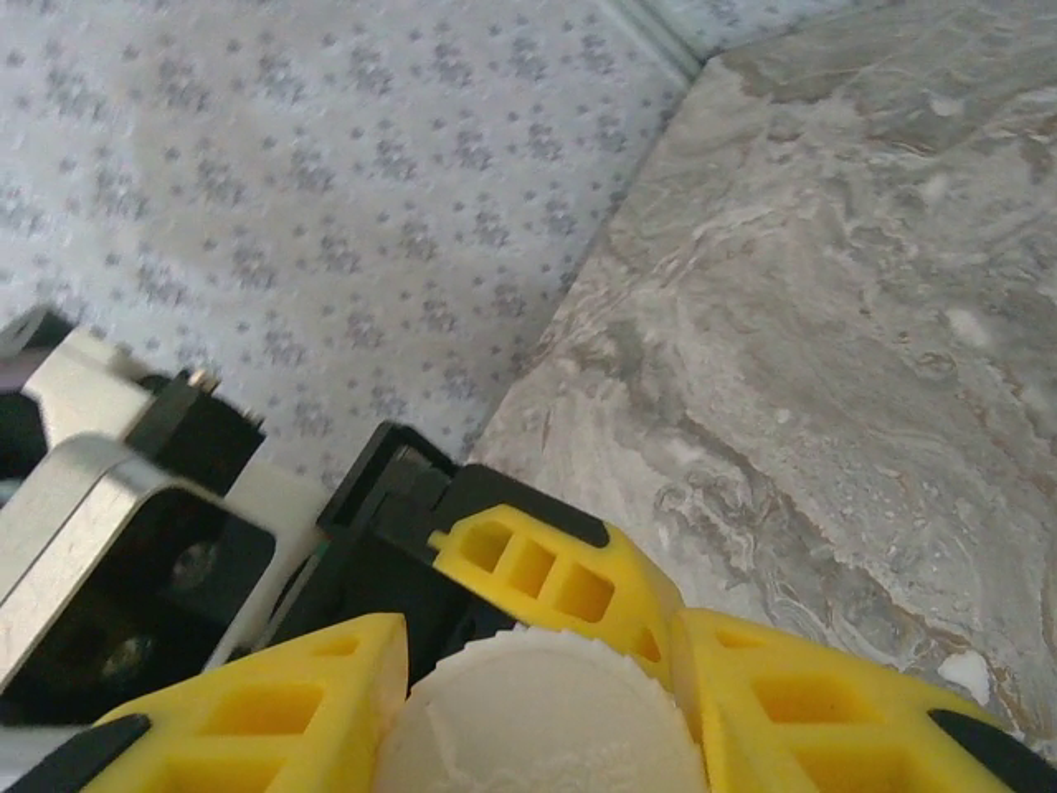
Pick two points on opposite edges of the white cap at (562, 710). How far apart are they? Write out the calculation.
Actual size ≈ 3.4 cm
Endpoints: (402, 710), (679, 710)
Apparent size = 679 - 402 = 277 px
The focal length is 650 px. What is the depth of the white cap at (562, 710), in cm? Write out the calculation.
Depth = focal length · actual size / apparent size = 650 · 3.4 / 277 = 8.0 cm
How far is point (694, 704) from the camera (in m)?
0.074
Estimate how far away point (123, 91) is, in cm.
57.5
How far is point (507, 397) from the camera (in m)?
0.731
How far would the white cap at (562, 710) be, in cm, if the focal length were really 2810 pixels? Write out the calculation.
Depth = focal length · actual size / apparent size = 2810 · 3.4 / 277 = 34.5 cm
